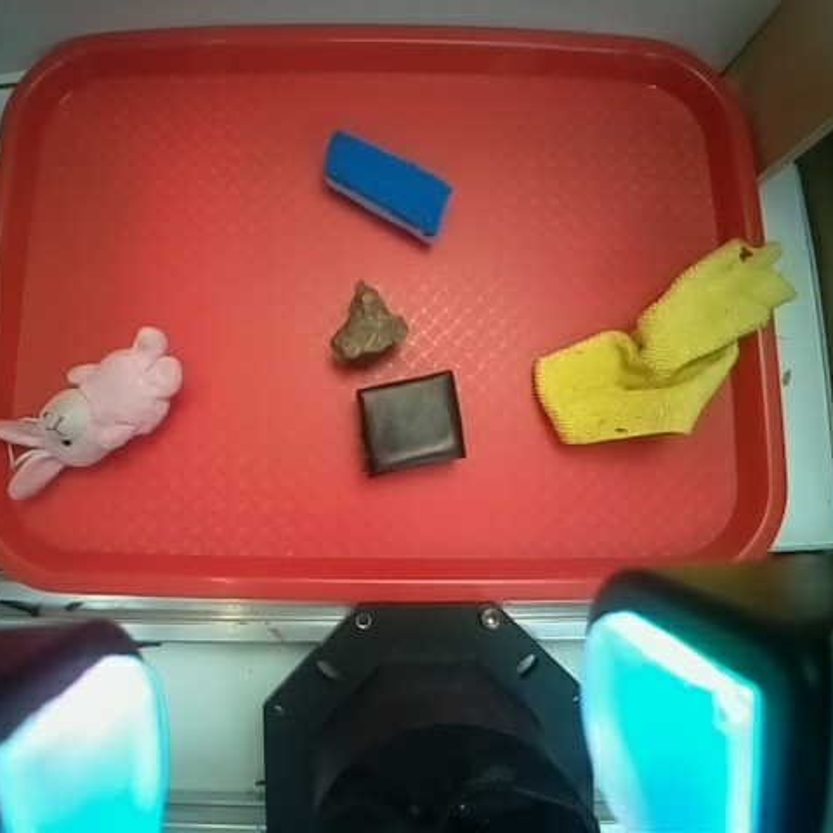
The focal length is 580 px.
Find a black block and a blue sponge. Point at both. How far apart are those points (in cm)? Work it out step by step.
Black block: at (410, 420), depth ≈ 28.8 cm
Blue sponge: at (387, 183), depth ≈ 30.8 cm
Gap across the image ≈ 13.0 cm
Depth gap = 30.8 - 28.8 = 2.0 cm
Total distance = √(gap across the image² + depth gap²) = √(13.0² + 2.0²) = 13.2 cm
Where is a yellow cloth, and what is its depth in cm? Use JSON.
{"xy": [658, 358], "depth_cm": 29.6}
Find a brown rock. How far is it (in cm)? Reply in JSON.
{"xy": [368, 325], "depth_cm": 29.5}
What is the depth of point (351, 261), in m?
0.32
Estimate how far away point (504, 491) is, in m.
0.31
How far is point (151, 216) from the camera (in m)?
0.32
